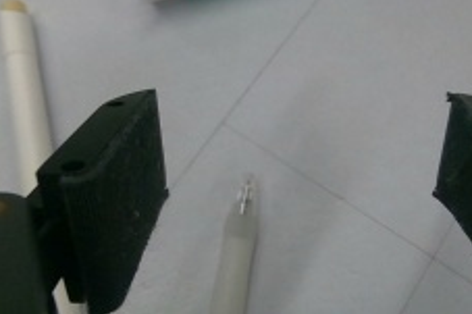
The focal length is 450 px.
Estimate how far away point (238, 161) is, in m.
0.172
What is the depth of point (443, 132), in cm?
17.2
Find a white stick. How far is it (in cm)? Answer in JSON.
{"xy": [17, 28], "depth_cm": 18.2}
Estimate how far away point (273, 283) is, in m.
0.158
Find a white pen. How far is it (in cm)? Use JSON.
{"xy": [240, 229], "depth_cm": 15.9}
